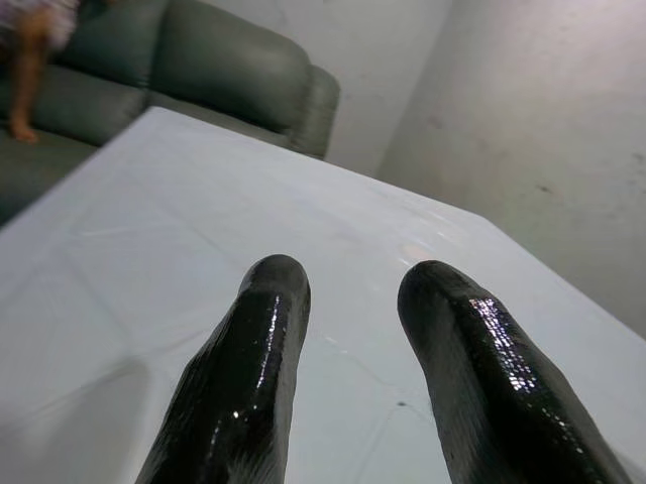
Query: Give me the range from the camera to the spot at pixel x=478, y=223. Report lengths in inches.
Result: Approximately 34.1 in.
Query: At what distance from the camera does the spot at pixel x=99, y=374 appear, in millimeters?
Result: Approximately 177 mm.
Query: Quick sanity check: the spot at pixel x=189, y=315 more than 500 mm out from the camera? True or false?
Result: False.
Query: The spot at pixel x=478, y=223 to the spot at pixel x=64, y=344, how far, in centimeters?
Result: Approximately 81.4 cm.
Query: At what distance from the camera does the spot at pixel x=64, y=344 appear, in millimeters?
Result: Approximately 184 mm.
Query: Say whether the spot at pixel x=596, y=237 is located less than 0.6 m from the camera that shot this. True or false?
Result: False.
